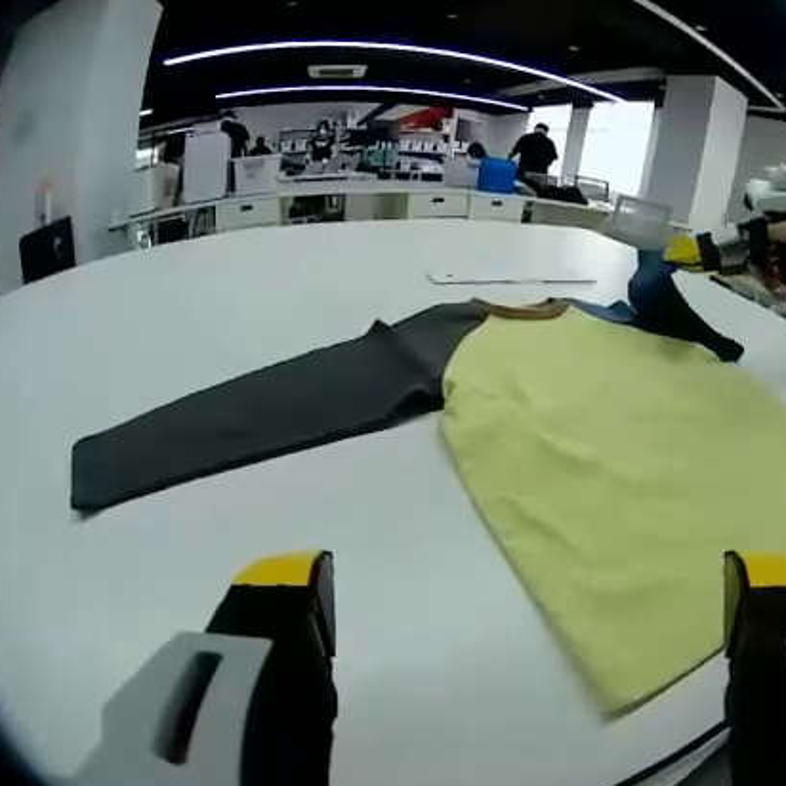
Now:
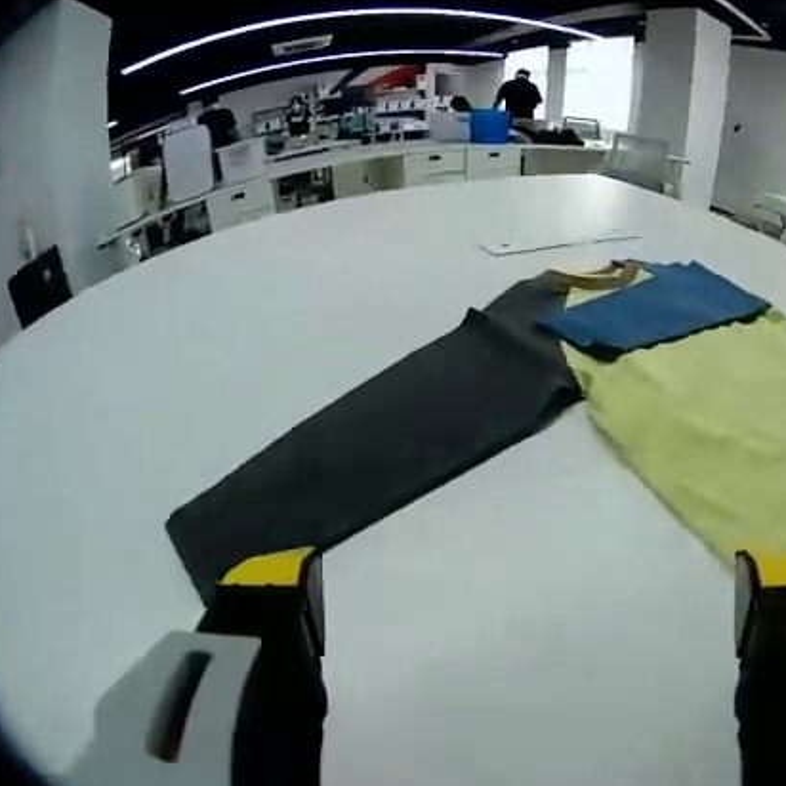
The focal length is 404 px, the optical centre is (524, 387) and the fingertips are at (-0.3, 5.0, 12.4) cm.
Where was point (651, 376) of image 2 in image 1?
[525, 395]
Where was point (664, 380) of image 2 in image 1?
[539, 400]
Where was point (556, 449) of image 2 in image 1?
[395, 446]
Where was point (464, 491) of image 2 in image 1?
[297, 468]
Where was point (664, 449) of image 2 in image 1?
[507, 463]
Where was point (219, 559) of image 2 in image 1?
[102, 487]
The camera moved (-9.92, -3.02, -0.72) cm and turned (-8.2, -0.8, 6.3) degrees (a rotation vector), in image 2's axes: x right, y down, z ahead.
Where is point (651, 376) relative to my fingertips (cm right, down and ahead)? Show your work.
In image 1: (525, 395)
Lens distortion: small
With the camera's turn undone = (525, 395) rotated by (8.2, 0.8, -6.3) degrees = (528, 337)
Shift in x = 528 − 651 = -123 px
Pixels from centre = 528 − 524 = 4 px
Depth = (focal length × move right − pixels from centre × move ahead) ÷ shift = (404 × (-9.92) − 4 × (-0.72)) ÷ (-123) = (-4007.68 − (-2.88)) ÷ (-123) = -4004.8 ÷ (-123) = 32.6 cm
Right of the camera ≈ 10.6 cm
Down from the camera ≈ -0.9 cm
Offset = (right, down, depth) − fingertips = (10.6, -0.9, 32.6) − (-0.3, 5.0, 12.4) = (10.9, -5.9, 20.2) cm
Between the fingers? no
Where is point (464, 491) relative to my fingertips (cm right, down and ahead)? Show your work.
In image 1: (297, 468)
Lens distortion: too large to triangulate
Depth by eye ≈ 22.9 cm
Right of the camera ≈ -3.5 cm
Down from the camera ≈ 6.1 cm
Offset = (right, down, depth) − fingertips = (-3.5, 6.1, 22.9) − (-0.3, 5.0, 12.4) = (-3.2, 1.1, 10.5) cm
Between the fingers? no
